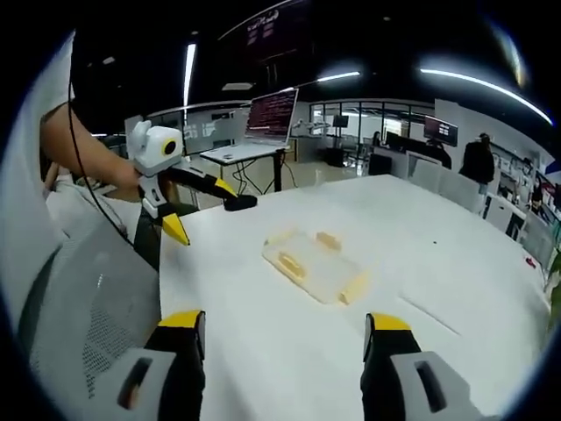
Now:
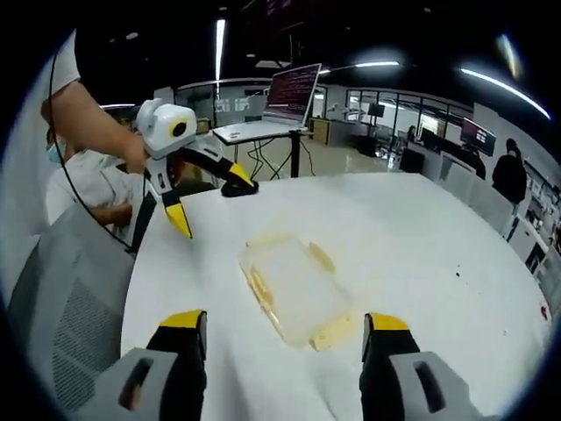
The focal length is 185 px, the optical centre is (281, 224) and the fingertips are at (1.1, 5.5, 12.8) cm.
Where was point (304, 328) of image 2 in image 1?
[332, 291]
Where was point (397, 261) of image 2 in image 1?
[387, 240]
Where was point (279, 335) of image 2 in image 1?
[313, 298]
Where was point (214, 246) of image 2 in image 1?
[233, 249]
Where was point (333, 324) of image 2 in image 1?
[351, 285]
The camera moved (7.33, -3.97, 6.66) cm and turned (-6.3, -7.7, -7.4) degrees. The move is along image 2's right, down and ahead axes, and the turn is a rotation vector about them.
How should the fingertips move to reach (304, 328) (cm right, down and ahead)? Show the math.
Match in image 1: (332, 291)
Lens distortion: too large to triangulate
Depth: about 19.7 cm
Right of the camera: about 2.8 cm
Down from the camera: about 12.5 cm
Offset = (right, down, depth) - fingertips = (2.8, 12.5, 19.7) - (1.1, 5.5, 12.8) = (1.7, 7.0, 6.9) cm
Between the fingers? no
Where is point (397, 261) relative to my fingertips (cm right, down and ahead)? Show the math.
Match in image 1: (387, 240)
Lens distortion: too large to triangulate
Depth: about 28.5 cm
Right of the camera: about 21.2 cm
Down from the camera: about 6.8 cm
Offset = (right, down, depth) - fingertips = (21.2, 6.8, 28.5) - (1.1, 5.5, 12.8) = (20.1, 1.3, 15.7) cm
Between the fingers? no
